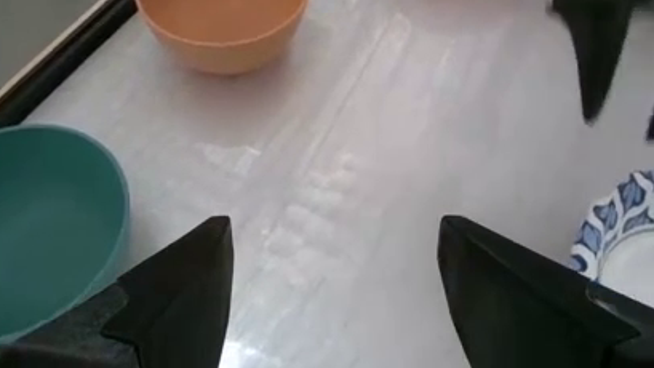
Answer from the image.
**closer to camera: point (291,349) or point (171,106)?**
Point (291,349)

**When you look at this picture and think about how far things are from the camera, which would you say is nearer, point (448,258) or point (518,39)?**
Point (448,258)

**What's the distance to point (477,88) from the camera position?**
49.7 centimeters

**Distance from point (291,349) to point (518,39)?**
38.3 centimeters

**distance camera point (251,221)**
40.8 centimeters

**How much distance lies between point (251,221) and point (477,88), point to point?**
25.0 centimeters

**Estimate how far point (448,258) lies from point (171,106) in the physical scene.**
39.9 centimeters

